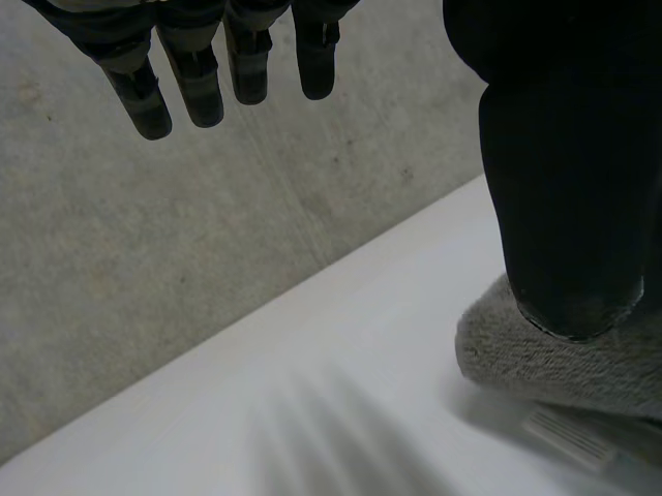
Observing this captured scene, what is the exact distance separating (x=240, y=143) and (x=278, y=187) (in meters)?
0.090

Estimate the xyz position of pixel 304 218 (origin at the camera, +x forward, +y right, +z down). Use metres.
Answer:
(0.675, -0.045, -0.055)

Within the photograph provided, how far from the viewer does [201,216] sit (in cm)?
61.5

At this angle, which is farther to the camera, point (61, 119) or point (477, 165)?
point (477, 165)

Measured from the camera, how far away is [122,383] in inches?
23.47

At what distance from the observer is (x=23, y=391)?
0.554 m

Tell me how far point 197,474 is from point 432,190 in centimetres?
59.9

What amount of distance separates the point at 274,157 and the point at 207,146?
0.340 ft

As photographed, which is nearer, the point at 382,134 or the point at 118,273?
the point at 118,273

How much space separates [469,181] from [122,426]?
692 mm

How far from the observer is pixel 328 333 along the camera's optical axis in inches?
18.44

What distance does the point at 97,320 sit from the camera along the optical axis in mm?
578

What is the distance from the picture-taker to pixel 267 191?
0.648 metres

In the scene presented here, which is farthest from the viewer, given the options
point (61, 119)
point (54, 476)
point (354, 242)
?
point (354, 242)

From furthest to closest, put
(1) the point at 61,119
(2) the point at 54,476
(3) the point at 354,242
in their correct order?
(3) the point at 354,242, (1) the point at 61,119, (2) the point at 54,476

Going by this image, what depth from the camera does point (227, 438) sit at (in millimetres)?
370

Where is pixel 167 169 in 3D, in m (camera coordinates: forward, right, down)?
(0.591, -0.241, -0.119)

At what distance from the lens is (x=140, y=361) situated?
1.979 feet

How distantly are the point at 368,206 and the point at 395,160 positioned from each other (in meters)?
0.097

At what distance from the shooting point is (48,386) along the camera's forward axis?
1.850 ft

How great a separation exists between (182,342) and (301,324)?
8.67 inches

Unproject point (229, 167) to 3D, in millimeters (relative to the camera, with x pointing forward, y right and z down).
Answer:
(623, -158, -129)

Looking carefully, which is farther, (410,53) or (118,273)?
(410,53)
